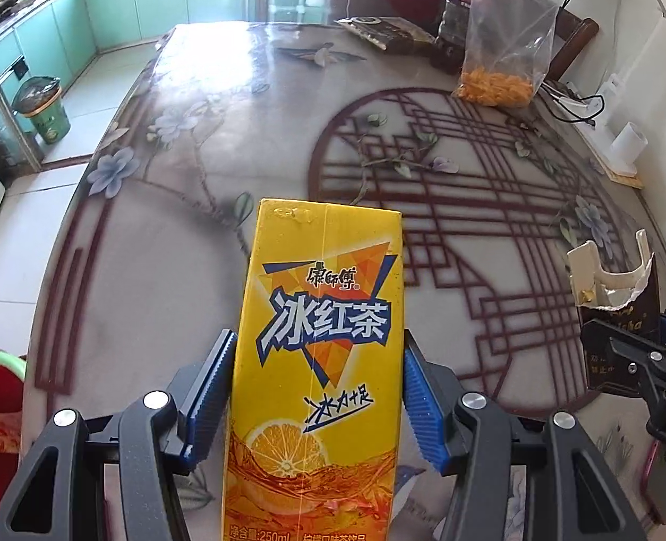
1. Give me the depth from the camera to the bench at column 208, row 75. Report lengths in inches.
Estimated at 13.7 inches.
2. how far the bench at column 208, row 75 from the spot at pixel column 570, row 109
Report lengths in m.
Straight line: 0.647 metres.
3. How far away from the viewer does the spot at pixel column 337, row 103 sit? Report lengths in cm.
I'd estimate 34.3 centimetres.
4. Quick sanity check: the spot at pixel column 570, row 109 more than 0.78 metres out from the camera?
no
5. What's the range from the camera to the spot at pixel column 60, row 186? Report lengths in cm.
Close to 108.5 centimetres.
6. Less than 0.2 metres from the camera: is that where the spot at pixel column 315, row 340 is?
yes
